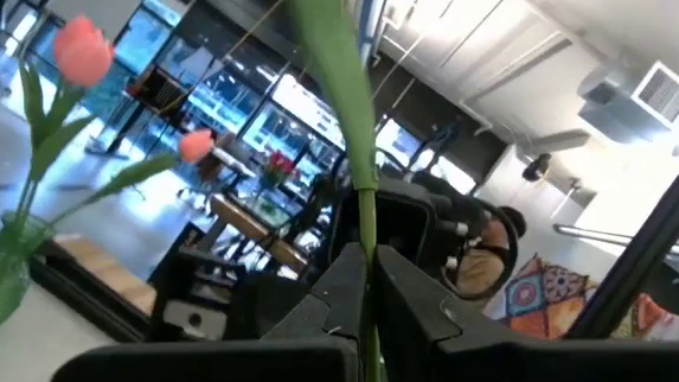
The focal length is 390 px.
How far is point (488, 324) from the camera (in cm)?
6.3
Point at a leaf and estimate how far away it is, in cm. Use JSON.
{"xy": [58, 140], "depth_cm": 34.9}
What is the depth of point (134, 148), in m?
4.397
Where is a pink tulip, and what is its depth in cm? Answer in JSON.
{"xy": [84, 52], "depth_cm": 32.7}
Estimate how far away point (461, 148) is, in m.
5.044
